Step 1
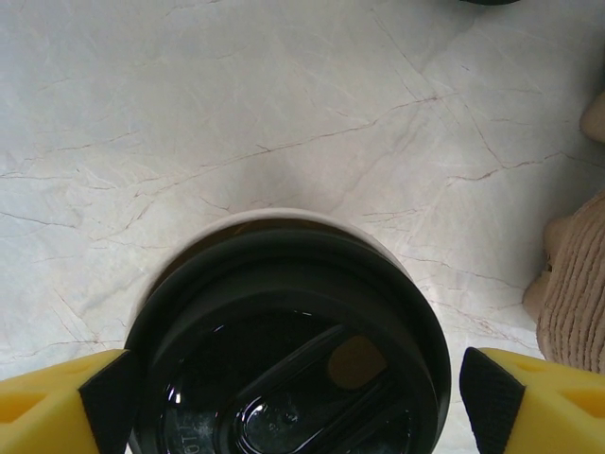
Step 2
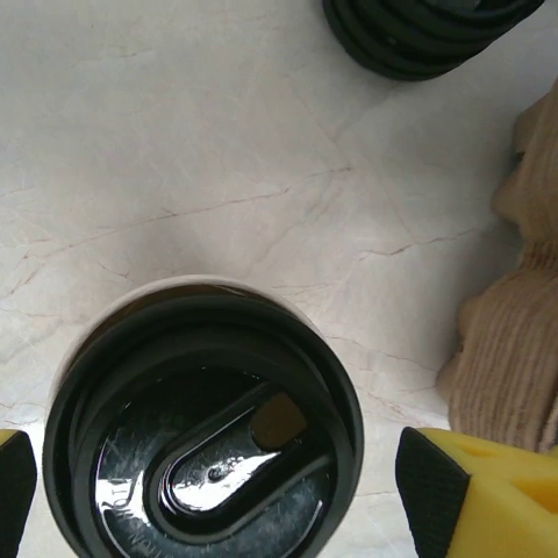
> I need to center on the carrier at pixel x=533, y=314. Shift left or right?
right
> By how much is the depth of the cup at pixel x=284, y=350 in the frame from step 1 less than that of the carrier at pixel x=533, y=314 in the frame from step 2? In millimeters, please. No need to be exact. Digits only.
99
